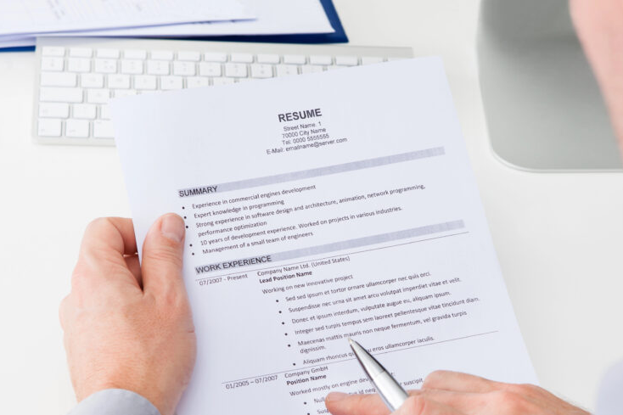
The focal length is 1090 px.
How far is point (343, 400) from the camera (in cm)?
64.2
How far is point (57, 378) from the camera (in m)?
0.654
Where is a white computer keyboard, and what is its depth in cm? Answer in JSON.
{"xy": [161, 69], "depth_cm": 74.7}
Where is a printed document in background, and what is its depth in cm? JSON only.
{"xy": [314, 274], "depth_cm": 67.3}
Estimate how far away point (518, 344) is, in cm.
68.0
